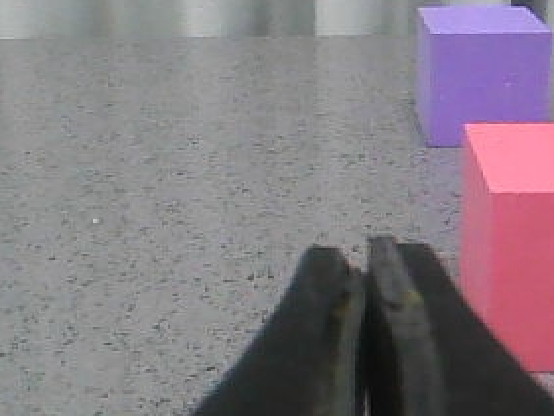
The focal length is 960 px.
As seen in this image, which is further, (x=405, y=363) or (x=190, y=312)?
(x=190, y=312)

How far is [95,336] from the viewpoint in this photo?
0.34 m

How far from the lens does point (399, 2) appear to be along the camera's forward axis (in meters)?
0.71

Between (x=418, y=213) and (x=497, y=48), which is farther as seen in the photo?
(x=497, y=48)

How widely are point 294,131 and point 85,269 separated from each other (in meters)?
0.17

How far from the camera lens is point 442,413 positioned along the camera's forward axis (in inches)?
3.14

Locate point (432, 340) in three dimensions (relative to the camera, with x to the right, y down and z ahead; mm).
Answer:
(15, 13, 93)

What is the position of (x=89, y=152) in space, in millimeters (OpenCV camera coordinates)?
(-94, -28, 497)

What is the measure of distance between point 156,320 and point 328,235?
0.282 feet

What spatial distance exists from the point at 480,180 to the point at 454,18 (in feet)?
0.70

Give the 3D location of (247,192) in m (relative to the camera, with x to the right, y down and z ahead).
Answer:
(-0.013, -0.007, 0.443)

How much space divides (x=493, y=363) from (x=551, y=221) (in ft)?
0.67

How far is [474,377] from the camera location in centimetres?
8.6

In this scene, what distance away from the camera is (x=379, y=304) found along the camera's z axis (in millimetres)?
107

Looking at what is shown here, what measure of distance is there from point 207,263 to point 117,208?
0.07 m

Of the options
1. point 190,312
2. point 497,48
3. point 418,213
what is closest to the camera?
point 190,312

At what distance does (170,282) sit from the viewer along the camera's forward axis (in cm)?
36.7

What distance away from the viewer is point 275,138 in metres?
0.51

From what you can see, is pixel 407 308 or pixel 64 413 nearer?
pixel 407 308

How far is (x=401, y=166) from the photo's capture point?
46.4cm

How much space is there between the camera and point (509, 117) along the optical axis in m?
0.48

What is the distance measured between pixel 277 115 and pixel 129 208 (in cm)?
13.6

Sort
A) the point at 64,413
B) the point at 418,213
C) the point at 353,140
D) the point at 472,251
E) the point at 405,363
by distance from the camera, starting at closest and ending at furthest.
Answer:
the point at 405,363 → the point at 64,413 → the point at 472,251 → the point at 418,213 → the point at 353,140
